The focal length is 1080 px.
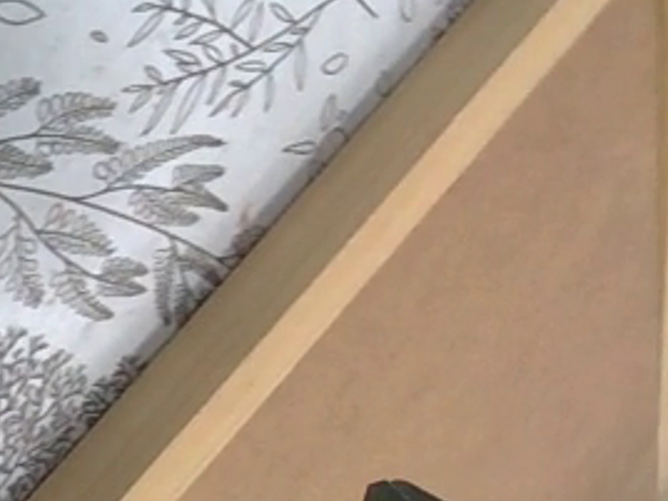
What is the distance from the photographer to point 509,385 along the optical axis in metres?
0.32

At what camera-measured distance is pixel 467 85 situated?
0.22 meters

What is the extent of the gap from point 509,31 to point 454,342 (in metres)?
0.08

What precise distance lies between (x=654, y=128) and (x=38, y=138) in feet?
0.66

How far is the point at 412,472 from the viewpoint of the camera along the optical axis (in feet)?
0.95

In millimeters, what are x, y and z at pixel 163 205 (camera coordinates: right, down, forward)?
(-29, -8, 182)

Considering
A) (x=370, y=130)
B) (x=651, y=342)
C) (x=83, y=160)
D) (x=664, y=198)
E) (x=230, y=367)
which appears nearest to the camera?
(x=83, y=160)

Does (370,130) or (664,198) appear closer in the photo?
(370,130)

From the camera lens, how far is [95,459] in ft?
0.61

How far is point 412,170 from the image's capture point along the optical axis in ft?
0.70

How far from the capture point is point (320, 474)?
0.824 feet

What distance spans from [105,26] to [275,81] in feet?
0.14

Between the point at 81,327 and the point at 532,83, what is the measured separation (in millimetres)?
107

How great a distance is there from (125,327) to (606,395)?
9.33 inches

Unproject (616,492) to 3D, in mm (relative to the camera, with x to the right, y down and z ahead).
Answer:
(111, 99, 463)

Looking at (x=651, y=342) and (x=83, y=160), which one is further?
(x=651, y=342)

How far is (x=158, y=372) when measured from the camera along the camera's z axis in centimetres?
19.5

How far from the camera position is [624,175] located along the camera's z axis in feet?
1.02

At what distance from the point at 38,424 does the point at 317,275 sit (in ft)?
0.19

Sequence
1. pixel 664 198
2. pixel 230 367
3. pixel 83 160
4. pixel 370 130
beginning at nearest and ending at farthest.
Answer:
pixel 83 160, pixel 230 367, pixel 370 130, pixel 664 198

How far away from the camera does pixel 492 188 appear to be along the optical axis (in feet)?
0.83

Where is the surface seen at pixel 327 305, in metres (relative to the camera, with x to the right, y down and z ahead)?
(-0.002, 0.011, 0.208)
